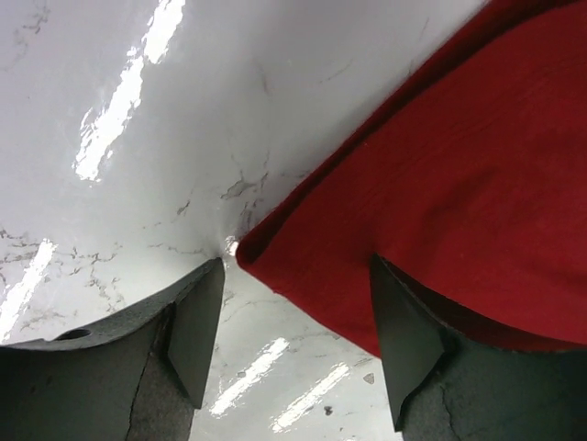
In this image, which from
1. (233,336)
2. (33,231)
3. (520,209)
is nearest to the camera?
(33,231)

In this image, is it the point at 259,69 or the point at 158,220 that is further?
the point at 158,220

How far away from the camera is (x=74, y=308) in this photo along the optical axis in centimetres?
15.2

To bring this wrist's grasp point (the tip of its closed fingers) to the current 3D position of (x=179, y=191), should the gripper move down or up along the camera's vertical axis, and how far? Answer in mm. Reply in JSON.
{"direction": "up", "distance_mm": 30}

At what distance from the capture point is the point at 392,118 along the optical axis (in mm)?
124

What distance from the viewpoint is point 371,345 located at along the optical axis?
7.10 inches

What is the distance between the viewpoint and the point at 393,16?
114mm

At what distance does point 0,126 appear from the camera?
11.2 cm

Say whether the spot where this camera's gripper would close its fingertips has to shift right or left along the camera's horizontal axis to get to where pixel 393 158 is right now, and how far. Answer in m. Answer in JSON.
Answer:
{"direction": "right", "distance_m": 0.036}

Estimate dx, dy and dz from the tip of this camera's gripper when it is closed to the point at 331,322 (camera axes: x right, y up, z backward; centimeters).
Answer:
(1.7, -2.8, -2.0)

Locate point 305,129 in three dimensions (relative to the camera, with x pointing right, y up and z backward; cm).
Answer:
(0.3, 3.3, -12.8)

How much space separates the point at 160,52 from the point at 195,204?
5.3cm

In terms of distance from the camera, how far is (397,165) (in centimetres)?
13.2

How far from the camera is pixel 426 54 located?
0.121m

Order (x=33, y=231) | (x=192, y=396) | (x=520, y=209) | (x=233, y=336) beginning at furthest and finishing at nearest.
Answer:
(x=233, y=336) > (x=520, y=209) > (x=33, y=231) > (x=192, y=396)

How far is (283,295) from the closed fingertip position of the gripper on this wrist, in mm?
17

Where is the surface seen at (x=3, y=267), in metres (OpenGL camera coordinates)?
(-0.114, -0.018, -0.137)

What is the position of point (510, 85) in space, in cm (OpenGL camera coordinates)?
(7.4, 4.7, -12.4)

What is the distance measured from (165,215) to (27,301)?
0.071 meters

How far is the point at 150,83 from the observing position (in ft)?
0.370

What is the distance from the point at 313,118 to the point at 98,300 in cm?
11.7

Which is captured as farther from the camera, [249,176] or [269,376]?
[269,376]

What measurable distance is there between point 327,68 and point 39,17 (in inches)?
3.34

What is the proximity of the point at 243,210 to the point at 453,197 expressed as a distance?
0.280 ft

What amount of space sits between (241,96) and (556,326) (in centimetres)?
21.5

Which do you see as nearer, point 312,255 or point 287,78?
point 287,78

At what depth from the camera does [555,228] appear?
163 mm
